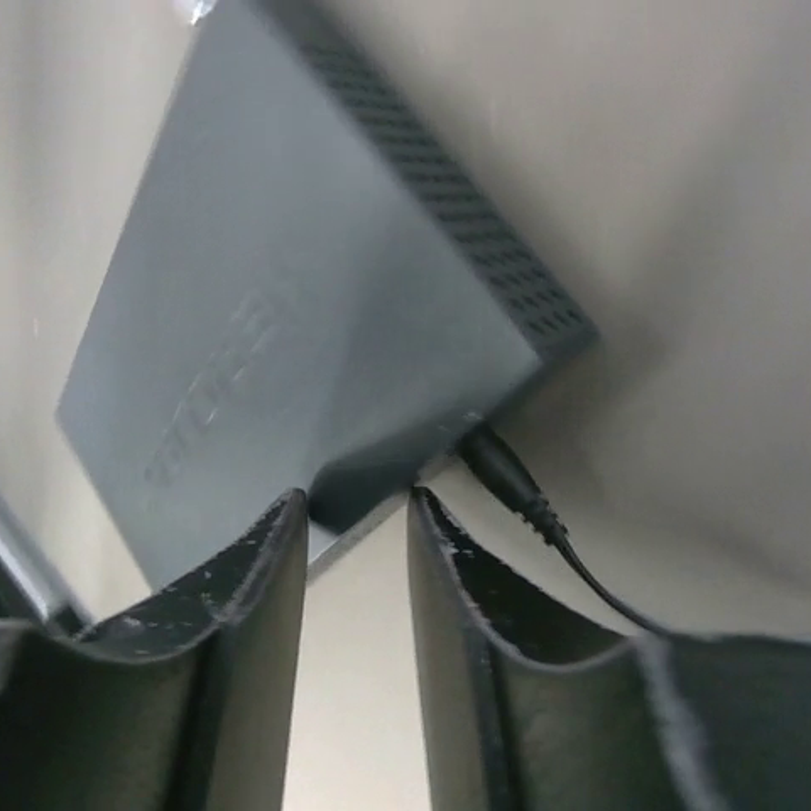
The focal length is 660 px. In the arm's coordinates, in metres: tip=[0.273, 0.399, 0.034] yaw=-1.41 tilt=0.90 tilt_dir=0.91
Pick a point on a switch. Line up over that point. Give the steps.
Switch: at (291, 323)
Spot straight below the gripper: (356, 500)
Gap right in the image ≈ -0.008 m
Gap up in the image ≈ 0.041 m
Image right, in the arm's axes = (cos(yaw), sin(yaw)) = (cos(-1.41), sin(-1.41)) = (0.160, -0.987)
Image up, in the arm's axes = (-sin(yaw), cos(yaw)) = (0.987, 0.160)
Move = gap right * image right + gap up * image up = -0.008 * (0.160, -0.987) + 0.041 * (0.987, 0.160) = (0.039, 0.014) m
New position = tip + move = (0.273, 0.399) + (0.039, 0.014) = (0.312, 0.413) m
Length of the move = sqrt(0.039^2 + 0.014^2) = 0.041 m
Lined up to begin with (within 0.02 m)? 0.041 >= 0.02, so no
